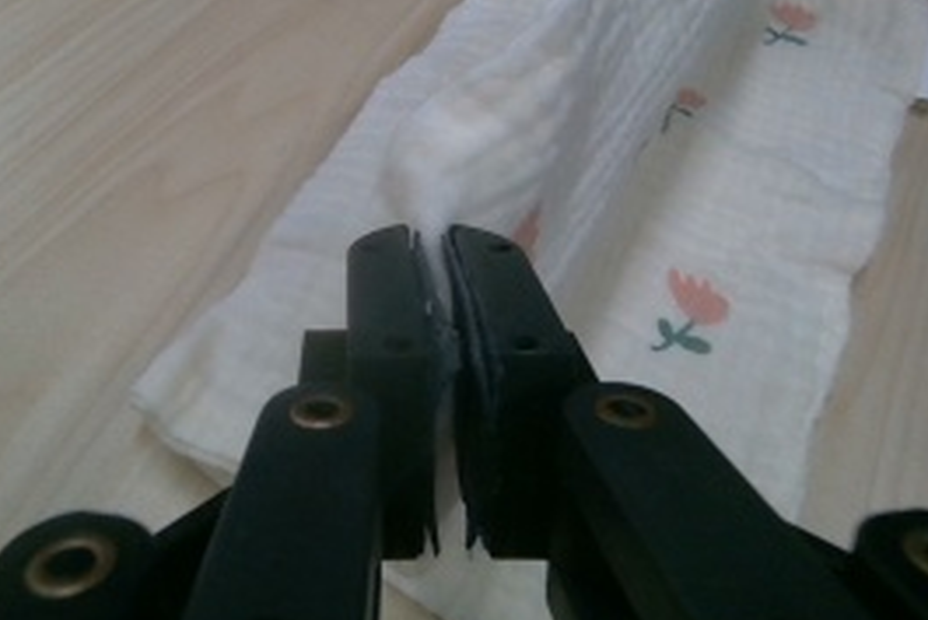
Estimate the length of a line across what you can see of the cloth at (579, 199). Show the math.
Physical size ≈ 15.1 cm
Opposite edges: (411, 62), (822, 396)
Size in pixels = √((822 - 411)² + (396 - 62)²) = 530 px
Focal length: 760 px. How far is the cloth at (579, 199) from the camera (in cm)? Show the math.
Depth = focal length × physical size / size in pixels = 760 × 15.1 / 530 = 21.7 cm
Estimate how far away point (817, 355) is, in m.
0.194
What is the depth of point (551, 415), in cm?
7.6
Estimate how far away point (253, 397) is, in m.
0.174
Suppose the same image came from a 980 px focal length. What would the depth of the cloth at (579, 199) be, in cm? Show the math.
Depth = focal length × physical size / size in pixels = 980 × 15.1 / 530 = 27.9 cm
